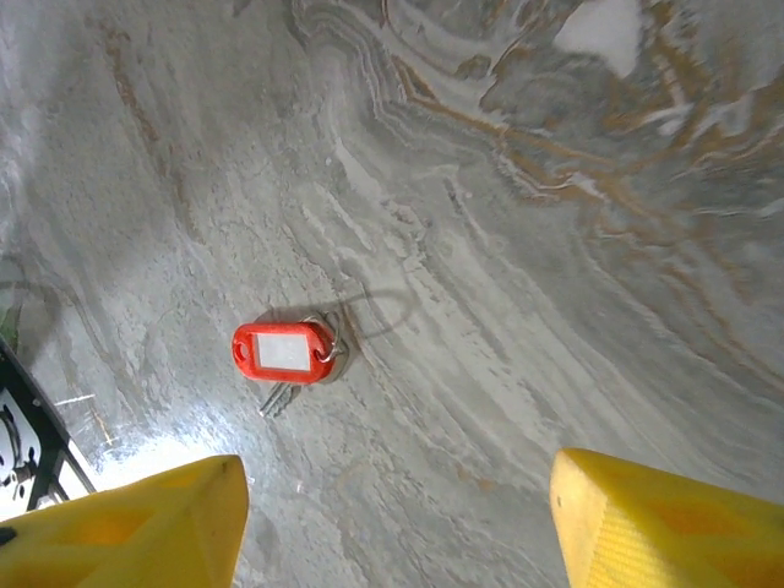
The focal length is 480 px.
Input: Compute the distance between the fingertips and the red tag at (282, 352).
[A] 48 millimeters
[B] 96 millimeters
Output: B
